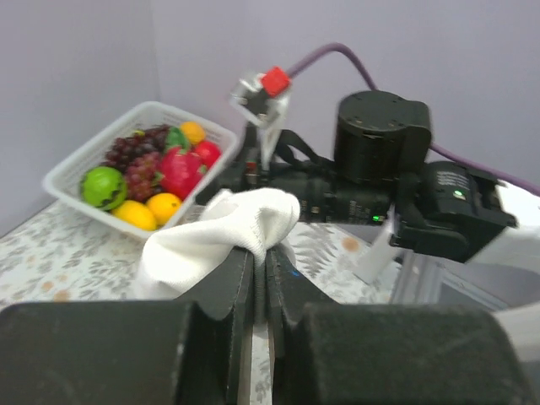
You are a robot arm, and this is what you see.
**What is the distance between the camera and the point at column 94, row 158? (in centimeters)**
68.8 centimeters

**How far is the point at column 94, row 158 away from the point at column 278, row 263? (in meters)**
0.691 meters

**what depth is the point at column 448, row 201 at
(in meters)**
0.267 meters

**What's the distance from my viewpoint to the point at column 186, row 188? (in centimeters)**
68.5 centimeters

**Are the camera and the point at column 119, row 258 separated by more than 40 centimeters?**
yep

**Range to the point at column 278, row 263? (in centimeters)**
10.9 centimeters

